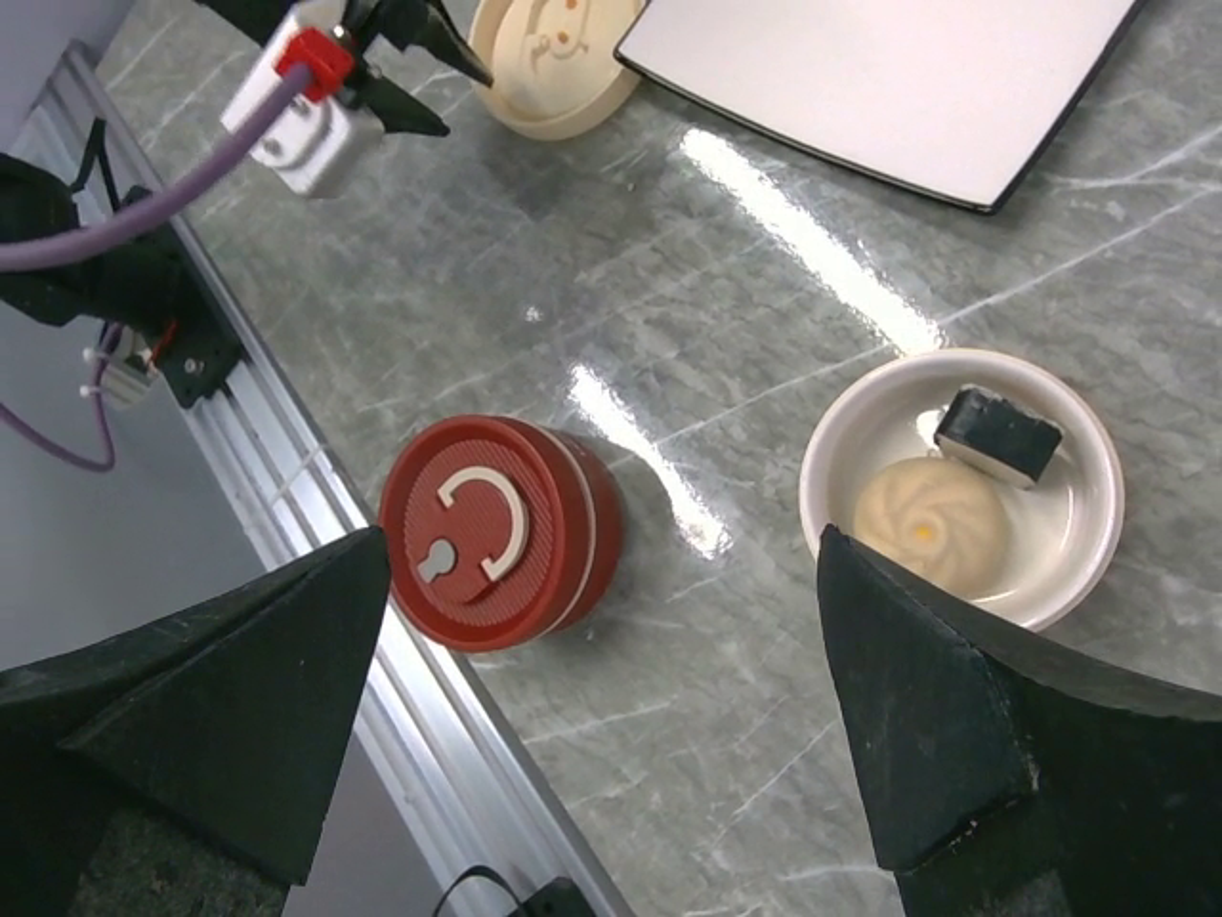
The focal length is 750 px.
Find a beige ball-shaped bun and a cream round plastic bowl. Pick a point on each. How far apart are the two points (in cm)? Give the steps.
Beige ball-shaped bun: at (927, 520), depth: about 29.0 cm
Cream round plastic bowl: at (1070, 554), depth: about 28.1 cm
Gap in the image plane: about 5.3 cm
Depth gap = 29.0 - 28.1 = 0.9 cm
Distance = sqrt(gap in the image plane^2 + depth gap^2) = sqrt(5.3^2 + 0.9^2) = 5.4 cm
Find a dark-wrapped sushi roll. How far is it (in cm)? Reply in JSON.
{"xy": [997, 430], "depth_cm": 27.6}
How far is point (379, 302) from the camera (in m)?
0.49
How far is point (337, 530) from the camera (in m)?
0.49
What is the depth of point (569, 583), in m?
0.35
